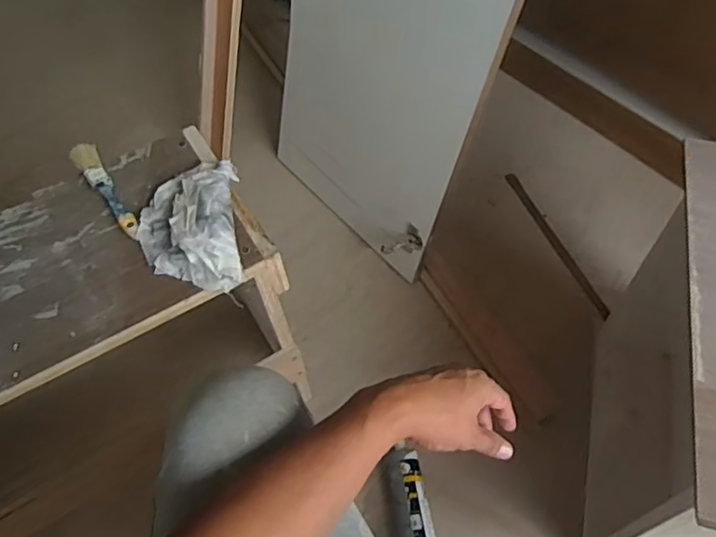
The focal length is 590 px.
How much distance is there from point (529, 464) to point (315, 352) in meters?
0.411

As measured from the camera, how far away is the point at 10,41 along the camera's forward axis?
147.0 cm

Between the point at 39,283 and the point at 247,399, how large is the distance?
1.034ft

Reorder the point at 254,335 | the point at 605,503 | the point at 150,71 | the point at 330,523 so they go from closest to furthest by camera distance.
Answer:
the point at 330,523
the point at 605,503
the point at 254,335
the point at 150,71

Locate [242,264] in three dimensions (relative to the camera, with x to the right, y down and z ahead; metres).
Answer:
(-0.129, -0.005, 0.652)

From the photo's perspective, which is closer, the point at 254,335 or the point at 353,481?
the point at 353,481

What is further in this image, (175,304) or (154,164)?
(154,164)

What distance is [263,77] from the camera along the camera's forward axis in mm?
1636

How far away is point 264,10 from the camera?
5.474 feet

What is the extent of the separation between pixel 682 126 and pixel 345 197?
0.664m

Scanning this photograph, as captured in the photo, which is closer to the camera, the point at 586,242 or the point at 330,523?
the point at 330,523

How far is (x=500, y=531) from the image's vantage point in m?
0.909

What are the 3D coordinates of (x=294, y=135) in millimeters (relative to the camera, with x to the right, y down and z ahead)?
(-139, -291, 1282)

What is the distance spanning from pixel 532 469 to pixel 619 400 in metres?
0.186

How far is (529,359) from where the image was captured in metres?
1.035

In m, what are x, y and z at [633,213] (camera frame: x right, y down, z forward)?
(0.588, -0.117, 1.256)

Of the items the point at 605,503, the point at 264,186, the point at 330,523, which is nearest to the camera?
the point at 330,523

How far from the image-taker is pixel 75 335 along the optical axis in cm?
61.4

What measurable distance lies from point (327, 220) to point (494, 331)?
1.403ft

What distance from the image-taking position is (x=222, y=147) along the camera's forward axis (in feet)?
4.220

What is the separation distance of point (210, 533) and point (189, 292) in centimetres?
30.6

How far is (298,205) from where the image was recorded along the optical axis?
1262 mm

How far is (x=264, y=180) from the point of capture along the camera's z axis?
1.272 m
